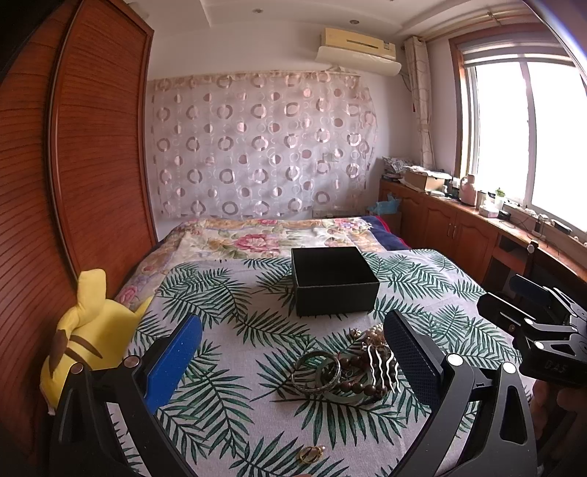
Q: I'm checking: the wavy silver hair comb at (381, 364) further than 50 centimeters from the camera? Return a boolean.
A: false
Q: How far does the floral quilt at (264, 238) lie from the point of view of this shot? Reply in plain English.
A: It's about 134 centimeters away.
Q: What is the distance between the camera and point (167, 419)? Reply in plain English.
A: It's about 17 centimeters away.
